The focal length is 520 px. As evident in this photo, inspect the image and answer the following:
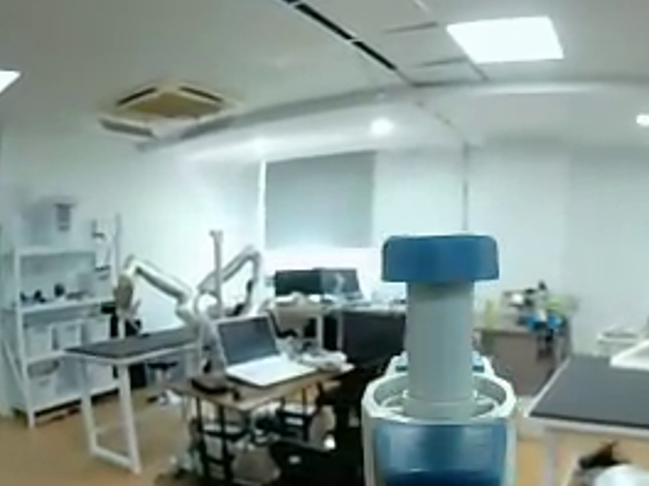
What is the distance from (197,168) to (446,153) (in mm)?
2891

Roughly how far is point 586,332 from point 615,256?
812mm

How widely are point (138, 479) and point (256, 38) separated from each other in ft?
8.97

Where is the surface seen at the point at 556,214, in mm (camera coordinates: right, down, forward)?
(2244, -339, 4782)

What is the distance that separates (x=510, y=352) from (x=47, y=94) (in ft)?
13.54

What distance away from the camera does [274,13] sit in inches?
106.52

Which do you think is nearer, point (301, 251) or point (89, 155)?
point (89, 155)

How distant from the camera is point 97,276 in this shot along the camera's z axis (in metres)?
4.81

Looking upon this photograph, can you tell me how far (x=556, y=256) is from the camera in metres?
4.75

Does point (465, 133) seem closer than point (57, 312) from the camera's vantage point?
No

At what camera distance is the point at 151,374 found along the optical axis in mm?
5165

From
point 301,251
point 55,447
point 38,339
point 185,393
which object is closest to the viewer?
point 185,393

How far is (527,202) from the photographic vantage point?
194.76 inches

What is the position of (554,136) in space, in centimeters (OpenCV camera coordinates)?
(216.4, -112.4, 469.7)

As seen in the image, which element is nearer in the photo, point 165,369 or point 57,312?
point 57,312

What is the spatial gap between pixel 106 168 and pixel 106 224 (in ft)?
1.92

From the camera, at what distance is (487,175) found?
5182 mm

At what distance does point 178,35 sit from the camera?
2.91 metres

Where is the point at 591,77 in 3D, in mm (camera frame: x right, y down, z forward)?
(1775, -1259, 3221)

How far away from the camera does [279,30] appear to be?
295.3 centimetres

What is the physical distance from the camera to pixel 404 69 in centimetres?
358.4

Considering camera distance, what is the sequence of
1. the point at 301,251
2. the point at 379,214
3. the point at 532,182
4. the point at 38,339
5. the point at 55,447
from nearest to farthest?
the point at 55,447 → the point at 38,339 → the point at 532,182 → the point at 379,214 → the point at 301,251

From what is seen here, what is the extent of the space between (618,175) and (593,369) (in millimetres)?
3074
